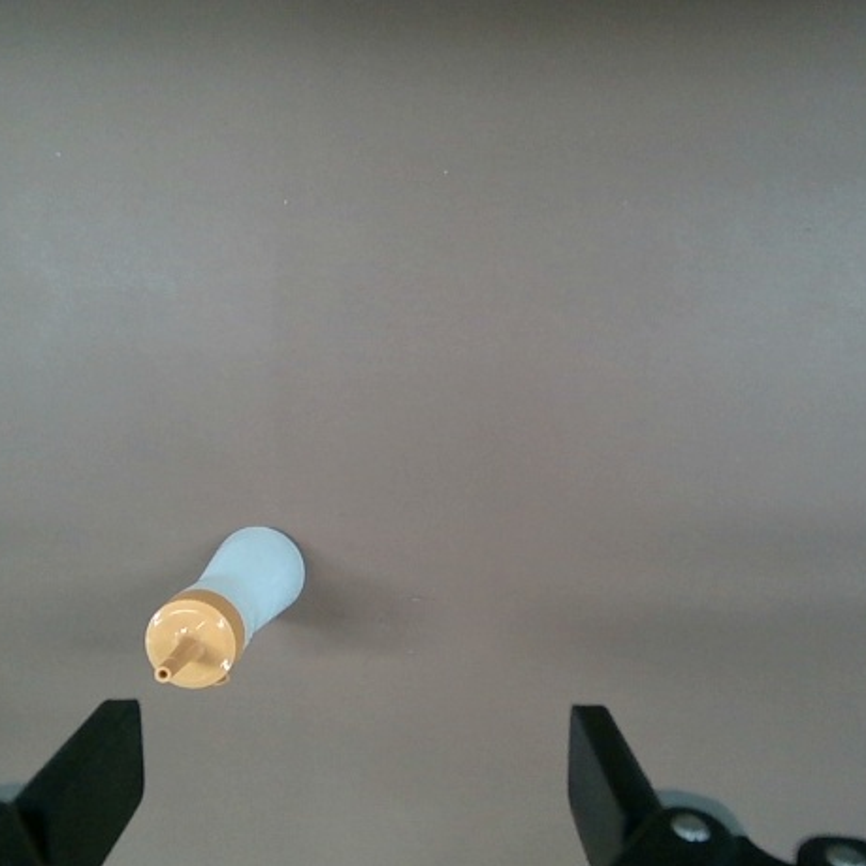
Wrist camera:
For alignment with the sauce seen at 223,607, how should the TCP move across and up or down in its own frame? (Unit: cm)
It's 9.3 centimeters left and 5.6 centimeters down.
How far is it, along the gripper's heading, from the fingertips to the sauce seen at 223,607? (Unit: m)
About 0.247 meters along the axis.
